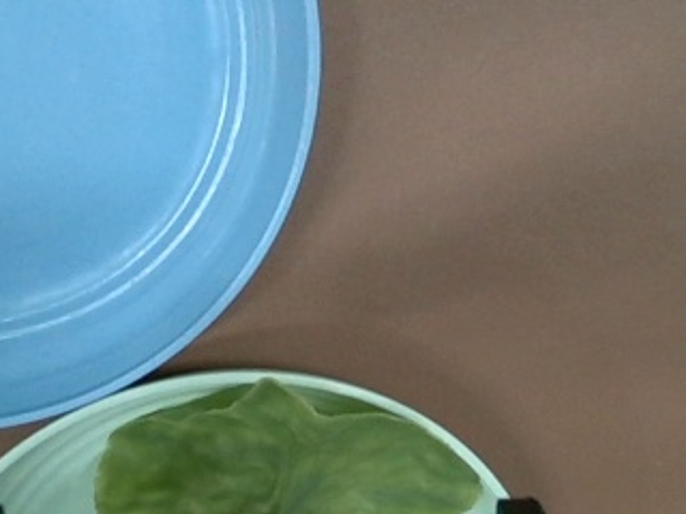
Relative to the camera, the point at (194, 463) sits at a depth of 254 millimeters.
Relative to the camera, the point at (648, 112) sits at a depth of 254 millimeters.
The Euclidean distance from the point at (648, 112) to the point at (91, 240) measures 171 millimeters.
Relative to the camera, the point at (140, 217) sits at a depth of 232 millimeters.
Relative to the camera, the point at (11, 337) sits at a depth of 234 millimeters.
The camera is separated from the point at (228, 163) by 225 millimeters.
